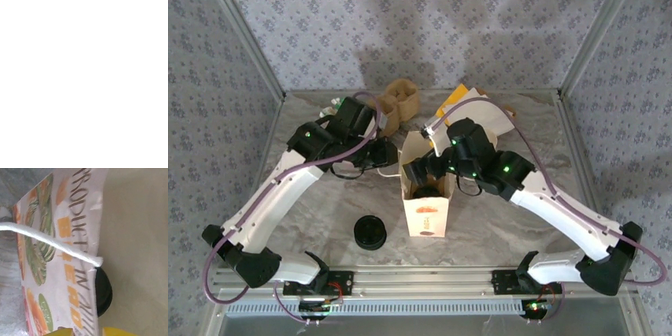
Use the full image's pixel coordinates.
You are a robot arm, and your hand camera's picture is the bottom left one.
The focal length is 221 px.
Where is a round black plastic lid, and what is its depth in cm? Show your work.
Position in the image: (103, 290)
Edge pixels: (102, 268), (105, 311)
Span in the image = sqrt((105 - 102)**2 + (311 - 268)**2) = 43 px
True span ~ 5.7 cm
Depth = focal length * true span / span in the image = 221 * 5.7 / 43 = 29.3 cm
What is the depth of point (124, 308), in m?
0.295
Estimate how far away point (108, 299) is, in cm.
28.7
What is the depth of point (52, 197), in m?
0.170
